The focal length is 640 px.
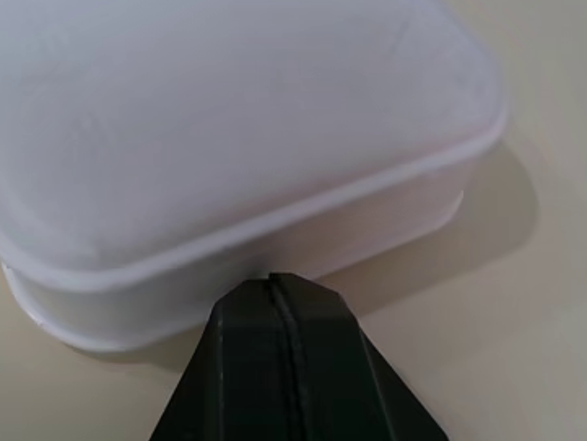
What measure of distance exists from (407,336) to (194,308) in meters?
0.035

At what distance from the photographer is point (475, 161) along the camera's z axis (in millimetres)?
95

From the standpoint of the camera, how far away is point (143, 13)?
0.095 m

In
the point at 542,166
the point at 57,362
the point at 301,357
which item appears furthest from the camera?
the point at 542,166

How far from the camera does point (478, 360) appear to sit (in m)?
0.102

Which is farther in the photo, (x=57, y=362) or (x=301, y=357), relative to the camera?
(x=57, y=362)

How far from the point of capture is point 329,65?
3.70 inches

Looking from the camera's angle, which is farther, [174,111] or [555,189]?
[555,189]

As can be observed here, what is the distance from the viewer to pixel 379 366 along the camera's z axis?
0.073 m

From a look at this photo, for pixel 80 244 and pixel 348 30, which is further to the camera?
pixel 348 30

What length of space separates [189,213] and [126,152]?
12 mm

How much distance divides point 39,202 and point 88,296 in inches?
0.51

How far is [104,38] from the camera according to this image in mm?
92

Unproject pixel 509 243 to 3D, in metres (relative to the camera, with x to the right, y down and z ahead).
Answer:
(0.037, 0.004, 0.117)

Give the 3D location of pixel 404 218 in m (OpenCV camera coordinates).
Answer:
(0.017, 0.000, 0.101)

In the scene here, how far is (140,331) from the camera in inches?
3.49

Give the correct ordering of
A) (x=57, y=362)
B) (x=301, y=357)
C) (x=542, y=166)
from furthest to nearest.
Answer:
(x=542, y=166) > (x=57, y=362) > (x=301, y=357)

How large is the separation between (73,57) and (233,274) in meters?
0.038

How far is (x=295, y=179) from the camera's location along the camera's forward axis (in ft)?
0.268

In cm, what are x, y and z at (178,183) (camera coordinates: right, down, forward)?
(-1.4, -0.5, 7.9)

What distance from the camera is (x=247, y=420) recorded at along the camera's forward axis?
61 millimetres
